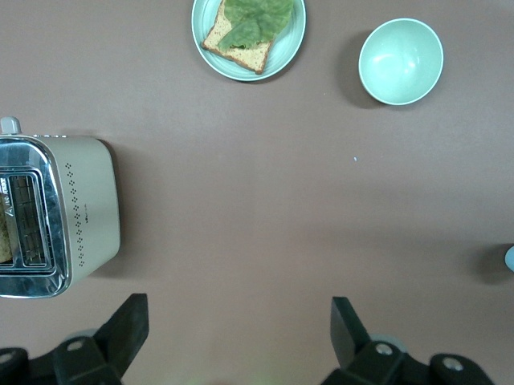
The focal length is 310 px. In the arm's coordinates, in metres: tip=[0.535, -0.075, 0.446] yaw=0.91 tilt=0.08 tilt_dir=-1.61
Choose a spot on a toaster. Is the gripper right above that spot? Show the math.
Toaster: pixel (59, 216)
Going straight down, the gripper lands at: (268, 197)
Error right in the image ≈ -0.298 m
Error up in the image ≈ 0.002 m
Image right, in the arm's axes = (cos(yaw), sin(yaw)) = (cos(0.91), sin(0.91)) = (0.614, 0.790)
Image up, in the arm's axes = (-sin(yaw), cos(yaw)) = (-0.790, 0.614)
Move = error right × image right + error up × image up = -0.298 × (0.614, 0.790) + 0.002 × (-0.790, 0.614) = (-0.185, -0.234) m
Target = tip + move = (0.535, -0.075) + (-0.185, -0.234) = (0.350, -0.309) m
Distance to move = √((-0.185)² + (-0.234)²) = 0.298 m
Lined up (within 0.02 m)? 0.298 ≥ 0.02, so no
